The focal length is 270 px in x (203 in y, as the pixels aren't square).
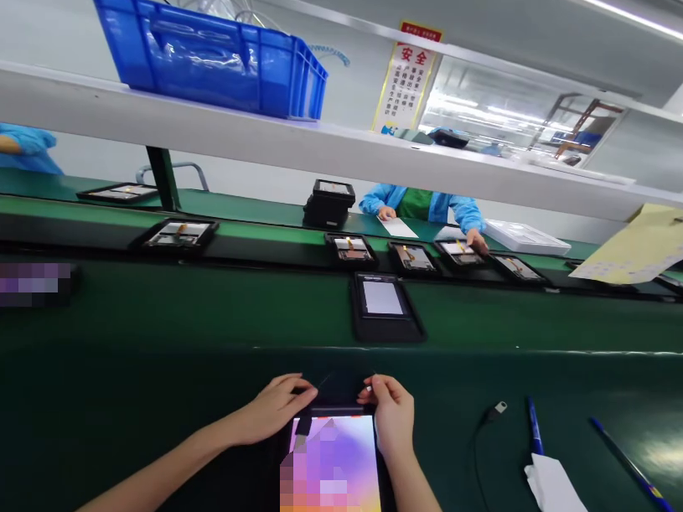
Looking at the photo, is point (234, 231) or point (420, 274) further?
point (234, 231)

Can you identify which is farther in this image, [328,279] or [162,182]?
[162,182]

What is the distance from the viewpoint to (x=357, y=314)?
612 millimetres

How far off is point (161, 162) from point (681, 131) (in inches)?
121.63

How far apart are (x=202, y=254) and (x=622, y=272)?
941 mm

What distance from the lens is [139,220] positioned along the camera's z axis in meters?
0.898

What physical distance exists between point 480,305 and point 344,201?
65.6 centimetres

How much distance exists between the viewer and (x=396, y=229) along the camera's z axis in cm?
121.5

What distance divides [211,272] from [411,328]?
518mm

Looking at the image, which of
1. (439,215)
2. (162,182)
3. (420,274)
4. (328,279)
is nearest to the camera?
(328,279)

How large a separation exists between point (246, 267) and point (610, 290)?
1.400m

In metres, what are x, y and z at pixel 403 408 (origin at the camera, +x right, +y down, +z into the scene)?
(0.085, 0.276, 0.352)

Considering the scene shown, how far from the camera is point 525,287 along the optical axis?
0.870 metres

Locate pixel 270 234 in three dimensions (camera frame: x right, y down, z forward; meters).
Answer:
(-0.248, -0.100, 0.997)

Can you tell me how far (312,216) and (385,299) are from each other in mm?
567

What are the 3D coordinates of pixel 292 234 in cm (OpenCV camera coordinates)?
(-17.4, -10.3, 102.0)

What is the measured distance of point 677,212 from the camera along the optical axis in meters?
0.323

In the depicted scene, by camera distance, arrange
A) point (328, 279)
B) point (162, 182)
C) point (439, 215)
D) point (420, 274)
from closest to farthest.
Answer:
point (328, 279), point (420, 274), point (162, 182), point (439, 215)

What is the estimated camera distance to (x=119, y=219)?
890 millimetres

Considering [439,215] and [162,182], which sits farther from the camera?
[439,215]

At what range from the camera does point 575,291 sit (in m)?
0.918

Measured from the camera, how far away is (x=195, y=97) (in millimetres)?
442

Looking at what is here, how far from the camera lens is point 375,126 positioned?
2042 millimetres
